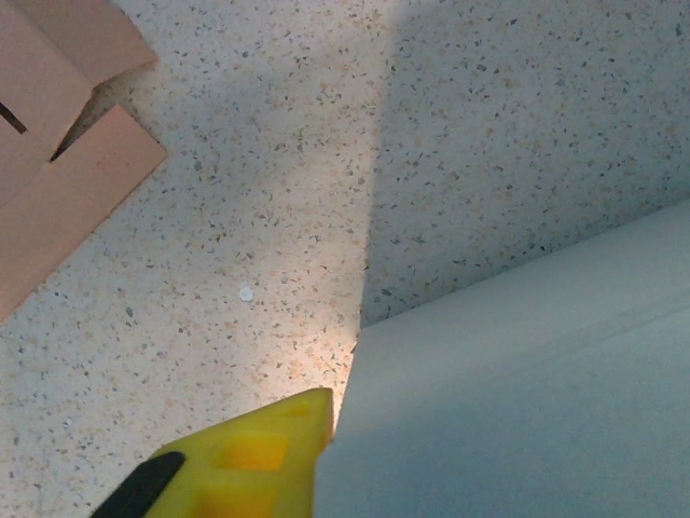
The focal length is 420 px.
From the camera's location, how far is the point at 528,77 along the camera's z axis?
0.691 feet

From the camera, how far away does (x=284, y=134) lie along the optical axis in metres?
0.217

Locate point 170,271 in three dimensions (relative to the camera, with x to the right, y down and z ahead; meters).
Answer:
(-0.092, 0.007, 0.220)

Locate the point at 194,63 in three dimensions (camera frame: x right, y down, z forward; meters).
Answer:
(-0.079, -0.102, 0.218)

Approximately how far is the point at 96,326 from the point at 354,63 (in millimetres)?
194

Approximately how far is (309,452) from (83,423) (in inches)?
8.54

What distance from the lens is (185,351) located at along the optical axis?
220mm

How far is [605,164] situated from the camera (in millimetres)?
209

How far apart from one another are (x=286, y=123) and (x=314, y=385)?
0.447ft

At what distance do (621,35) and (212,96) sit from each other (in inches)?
8.26

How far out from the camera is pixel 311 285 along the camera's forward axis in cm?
21.7

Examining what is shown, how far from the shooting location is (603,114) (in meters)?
0.209

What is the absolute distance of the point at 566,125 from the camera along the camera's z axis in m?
0.210

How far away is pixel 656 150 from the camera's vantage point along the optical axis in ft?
0.683
